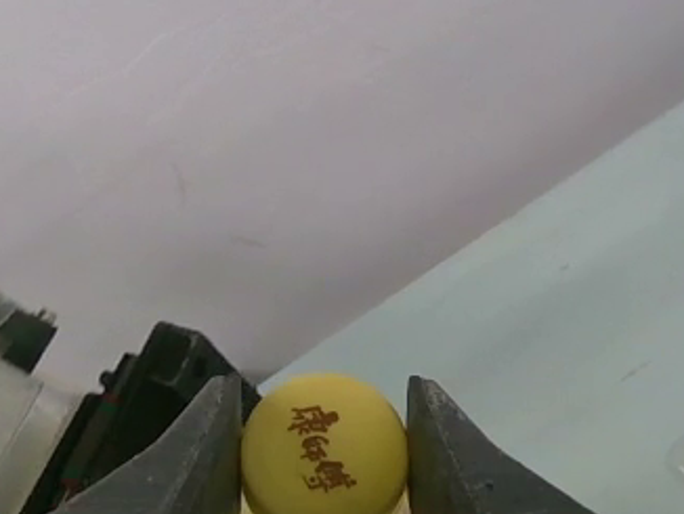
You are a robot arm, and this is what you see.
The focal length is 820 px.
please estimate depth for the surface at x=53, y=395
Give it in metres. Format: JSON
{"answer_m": 0.222}

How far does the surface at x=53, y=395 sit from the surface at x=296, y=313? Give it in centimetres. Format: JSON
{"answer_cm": 68.0}

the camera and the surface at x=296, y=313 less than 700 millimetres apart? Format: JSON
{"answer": false}

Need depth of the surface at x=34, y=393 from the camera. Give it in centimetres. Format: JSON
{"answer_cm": 21.1}

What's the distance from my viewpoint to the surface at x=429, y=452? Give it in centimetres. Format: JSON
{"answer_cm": 11.4}

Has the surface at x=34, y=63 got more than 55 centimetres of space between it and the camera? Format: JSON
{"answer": true}

